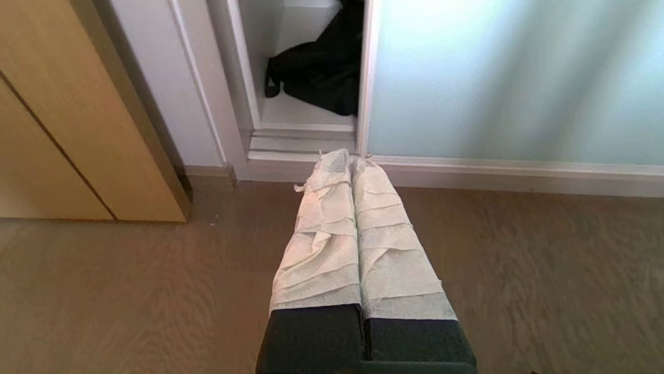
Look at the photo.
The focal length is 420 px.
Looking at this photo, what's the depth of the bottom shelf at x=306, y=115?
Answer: Roughly 38.4 inches
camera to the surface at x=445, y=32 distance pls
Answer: Roughly 25.6 inches
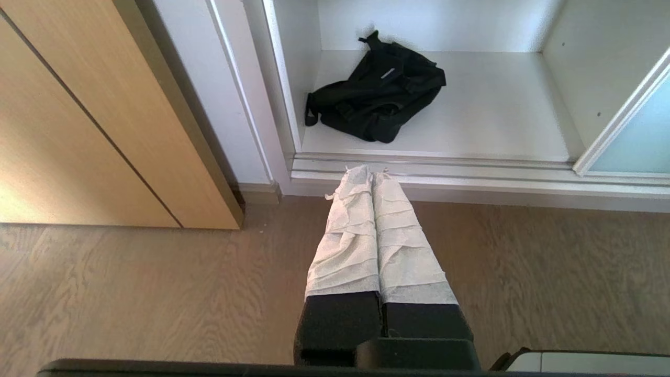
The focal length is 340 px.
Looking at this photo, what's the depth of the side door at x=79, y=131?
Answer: Roughly 23.6 inches
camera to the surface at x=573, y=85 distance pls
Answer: Roughly 38.0 inches
